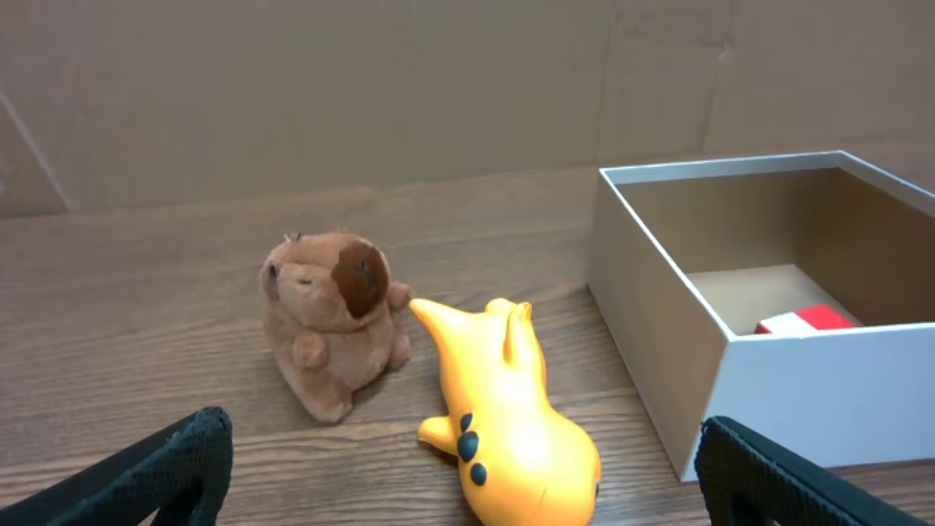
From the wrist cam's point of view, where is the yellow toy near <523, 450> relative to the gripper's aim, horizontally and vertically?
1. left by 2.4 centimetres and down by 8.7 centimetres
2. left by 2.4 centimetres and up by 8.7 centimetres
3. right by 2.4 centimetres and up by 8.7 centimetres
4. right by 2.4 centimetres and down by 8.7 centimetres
4
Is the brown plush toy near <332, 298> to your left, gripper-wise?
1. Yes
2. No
1
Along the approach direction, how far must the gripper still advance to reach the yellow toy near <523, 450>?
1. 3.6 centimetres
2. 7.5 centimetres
2
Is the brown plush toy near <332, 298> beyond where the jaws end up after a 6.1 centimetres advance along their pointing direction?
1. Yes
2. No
1
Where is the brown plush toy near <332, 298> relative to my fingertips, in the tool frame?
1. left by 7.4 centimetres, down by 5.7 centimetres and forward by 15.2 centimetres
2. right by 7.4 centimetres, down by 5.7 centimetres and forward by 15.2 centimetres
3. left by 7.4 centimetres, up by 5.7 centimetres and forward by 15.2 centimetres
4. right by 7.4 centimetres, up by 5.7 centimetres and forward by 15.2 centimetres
1
